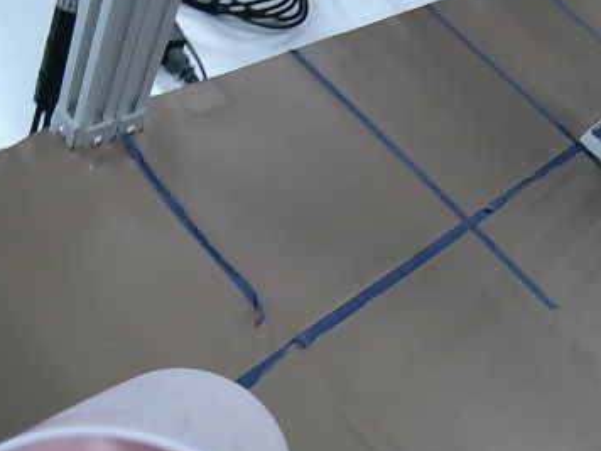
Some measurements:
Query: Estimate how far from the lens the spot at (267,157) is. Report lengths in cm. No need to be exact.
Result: Estimated at 66 centimetres.
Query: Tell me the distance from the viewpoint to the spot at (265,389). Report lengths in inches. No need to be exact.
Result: About 20 inches.
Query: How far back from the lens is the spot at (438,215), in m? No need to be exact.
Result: Estimated at 0.71 metres.
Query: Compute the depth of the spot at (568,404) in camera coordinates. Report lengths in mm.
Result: That's 622 millimetres.
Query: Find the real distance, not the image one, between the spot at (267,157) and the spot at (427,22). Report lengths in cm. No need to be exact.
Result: I'd say 35 centimetres.
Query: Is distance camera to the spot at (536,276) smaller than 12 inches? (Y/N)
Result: N.
